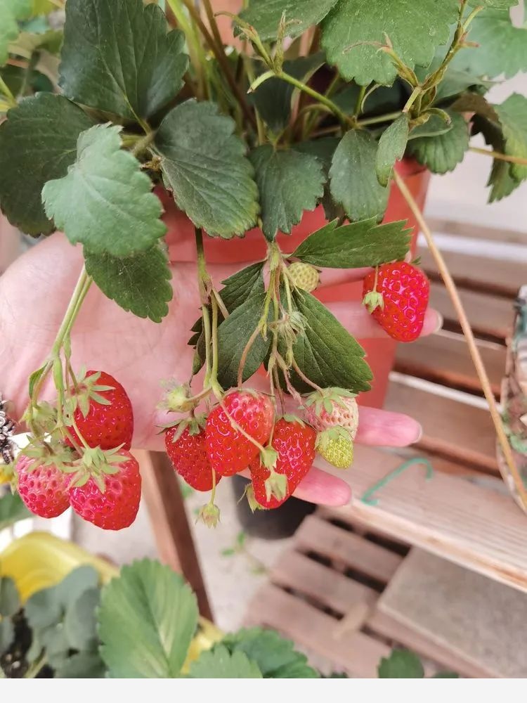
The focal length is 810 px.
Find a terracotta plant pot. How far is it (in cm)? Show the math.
Location: (289, 242)
Endpoints: (165, 216), (414, 248)
Span in the image = sqrt((414 - 165)^2 + (248 - 216)^2) = 251 px
Real span: about 14.6 cm
Distance from the camera = focal length * real span / span in the image = 810 * 14.6 / 251 = 47.1 cm
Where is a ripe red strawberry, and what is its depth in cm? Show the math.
Location: (287, 460)
Endpoints: (261, 505), (305, 424)
Span in the image = sqrt((305 - 261)^2 + (505 - 424)^2) = 92 px
Real span: about 4.1 cm
Distance from the camera = focal length * real span / span in the image = 810 * 4.1 / 92 = 36.1 cm
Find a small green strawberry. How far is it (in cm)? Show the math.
Location: (336, 447)
Endpoints: (325, 429), (348, 467)
Span in the image = sqrt((348 - 325)^2 + (467 - 429)^2) = 44 px
Real span: about 2.0 cm
Distance from the camera = focal length * real span / span in the image = 810 * 2.0 / 44 = 36.8 cm
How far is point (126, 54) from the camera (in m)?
0.39
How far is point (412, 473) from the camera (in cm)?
55.2
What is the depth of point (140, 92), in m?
0.41
